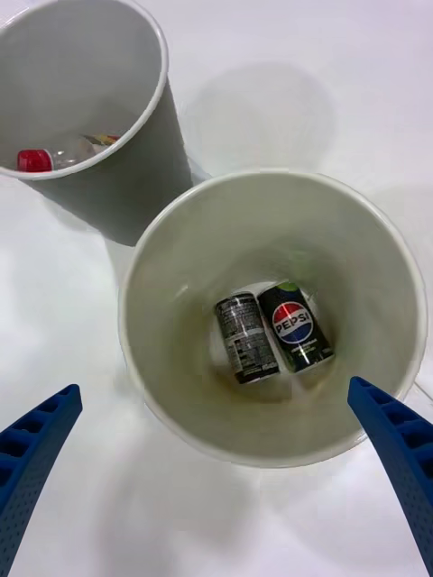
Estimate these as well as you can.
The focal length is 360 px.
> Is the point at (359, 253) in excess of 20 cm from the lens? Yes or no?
yes
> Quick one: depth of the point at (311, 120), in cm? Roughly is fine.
55 cm
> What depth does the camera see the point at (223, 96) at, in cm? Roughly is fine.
58 cm
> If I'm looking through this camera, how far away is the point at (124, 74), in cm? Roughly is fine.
39 cm
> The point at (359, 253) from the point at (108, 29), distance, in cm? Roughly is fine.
33 cm
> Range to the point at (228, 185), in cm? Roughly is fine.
30 cm
